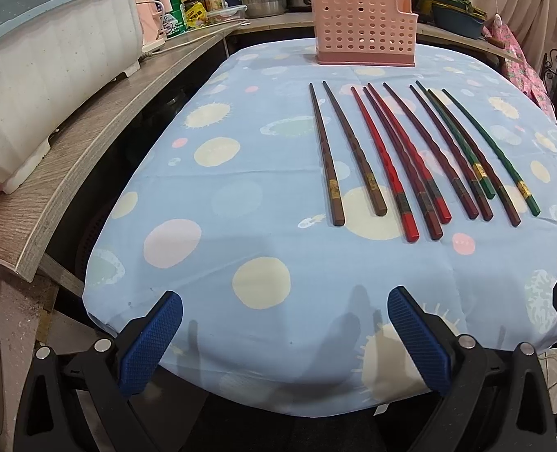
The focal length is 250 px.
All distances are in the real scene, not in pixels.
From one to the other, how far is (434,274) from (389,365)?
0.209 feet

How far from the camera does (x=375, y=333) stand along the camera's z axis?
122 mm

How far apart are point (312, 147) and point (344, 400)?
20.3 cm

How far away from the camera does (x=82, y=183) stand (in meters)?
0.173

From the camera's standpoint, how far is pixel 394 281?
0.450 feet

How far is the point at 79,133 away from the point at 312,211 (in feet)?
0.896

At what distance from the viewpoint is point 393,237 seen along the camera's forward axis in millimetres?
155

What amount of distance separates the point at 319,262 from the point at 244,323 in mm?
59

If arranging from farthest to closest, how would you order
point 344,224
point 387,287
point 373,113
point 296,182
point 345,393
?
point 373,113, point 296,182, point 344,224, point 387,287, point 345,393

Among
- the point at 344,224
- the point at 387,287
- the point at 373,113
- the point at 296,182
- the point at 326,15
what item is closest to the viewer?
the point at 387,287

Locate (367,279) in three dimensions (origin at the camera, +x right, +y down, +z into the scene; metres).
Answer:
(0.053, 0.032, 0.141)

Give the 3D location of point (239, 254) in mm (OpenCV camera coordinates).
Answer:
(-26, 19, 164)

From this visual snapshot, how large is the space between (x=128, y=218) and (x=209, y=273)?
0.109 meters

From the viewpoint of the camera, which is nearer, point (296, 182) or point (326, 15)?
point (296, 182)

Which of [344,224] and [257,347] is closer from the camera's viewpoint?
[257,347]

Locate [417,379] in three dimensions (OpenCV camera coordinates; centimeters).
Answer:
(7.6, 8.6, 10.3)

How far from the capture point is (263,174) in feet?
0.685

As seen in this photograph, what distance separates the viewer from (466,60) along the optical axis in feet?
1.257

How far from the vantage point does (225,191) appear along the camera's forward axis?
8.02 inches

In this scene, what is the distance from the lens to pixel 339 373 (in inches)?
4.53

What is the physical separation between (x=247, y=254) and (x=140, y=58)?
51.4 centimetres

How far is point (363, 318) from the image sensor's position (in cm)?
12.8
